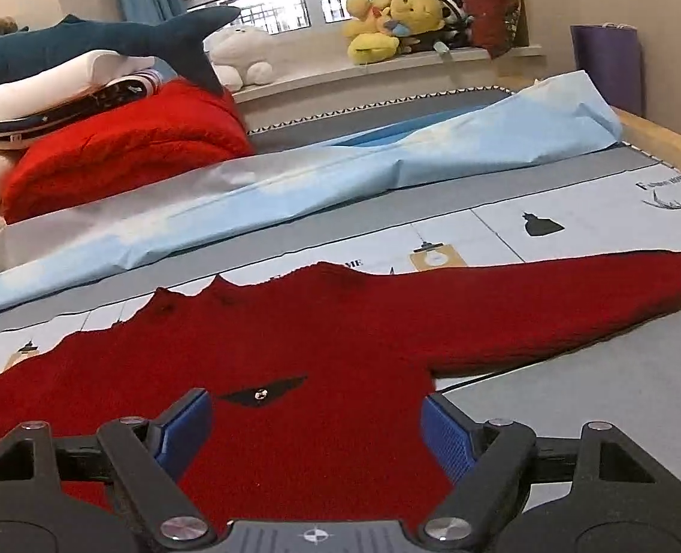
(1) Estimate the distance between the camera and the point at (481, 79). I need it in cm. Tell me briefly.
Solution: The point at (481, 79) sits about 132.9 cm away.
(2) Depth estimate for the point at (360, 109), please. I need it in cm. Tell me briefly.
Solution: I'd estimate 131.5 cm.
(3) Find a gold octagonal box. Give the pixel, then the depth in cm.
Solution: There isn't a gold octagonal box in this view.
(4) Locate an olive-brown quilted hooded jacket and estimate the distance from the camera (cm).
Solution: I don't see an olive-brown quilted hooded jacket.
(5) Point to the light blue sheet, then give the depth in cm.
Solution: (322, 173), 83.5 cm
